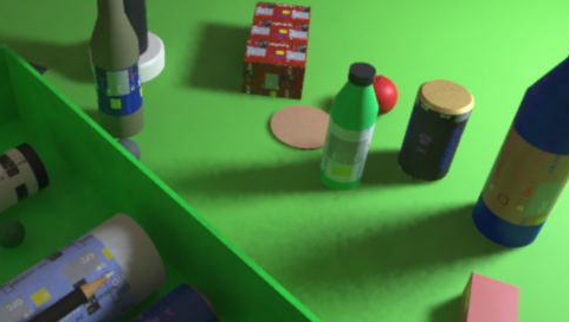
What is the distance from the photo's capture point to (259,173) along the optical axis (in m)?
0.806

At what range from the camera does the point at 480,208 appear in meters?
0.763

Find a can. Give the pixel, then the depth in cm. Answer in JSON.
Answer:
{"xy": [434, 129], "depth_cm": 76.0}

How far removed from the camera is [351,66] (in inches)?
27.64

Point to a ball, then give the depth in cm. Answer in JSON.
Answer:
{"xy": [10, 233], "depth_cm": 65.7}

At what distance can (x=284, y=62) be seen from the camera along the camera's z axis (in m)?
0.886

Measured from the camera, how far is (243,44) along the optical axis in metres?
1.015

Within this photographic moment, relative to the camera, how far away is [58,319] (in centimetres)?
52.1

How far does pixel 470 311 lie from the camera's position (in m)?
0.642

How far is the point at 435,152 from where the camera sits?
0.783 metres
